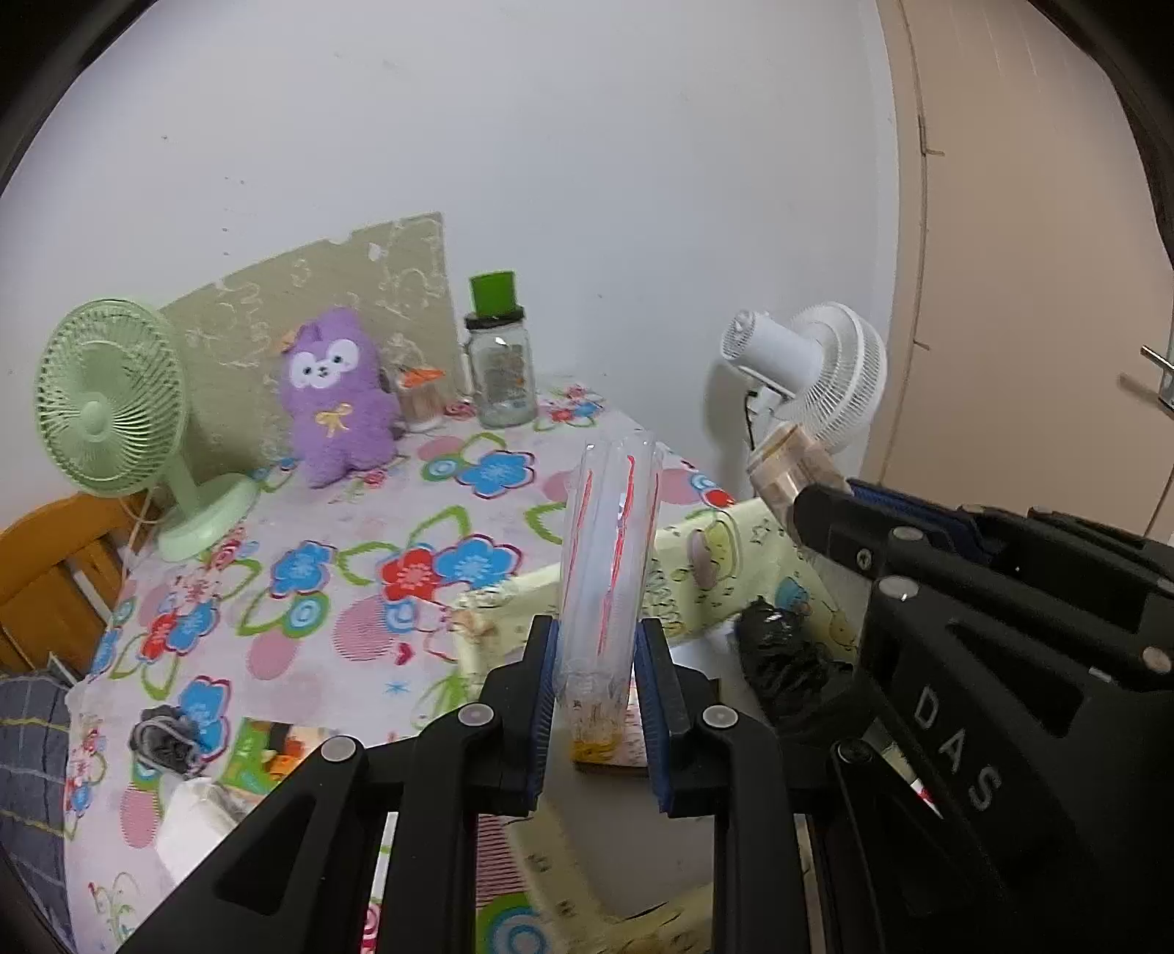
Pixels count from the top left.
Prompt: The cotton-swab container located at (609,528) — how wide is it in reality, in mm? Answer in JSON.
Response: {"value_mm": 21}

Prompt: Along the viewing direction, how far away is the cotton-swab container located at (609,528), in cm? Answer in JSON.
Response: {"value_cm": 12.8}

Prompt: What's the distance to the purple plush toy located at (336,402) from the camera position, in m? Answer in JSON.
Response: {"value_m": 0.446}

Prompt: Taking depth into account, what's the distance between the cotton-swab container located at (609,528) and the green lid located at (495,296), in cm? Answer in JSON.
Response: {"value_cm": 42.7}

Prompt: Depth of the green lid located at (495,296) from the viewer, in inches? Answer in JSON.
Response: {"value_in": 18.0}

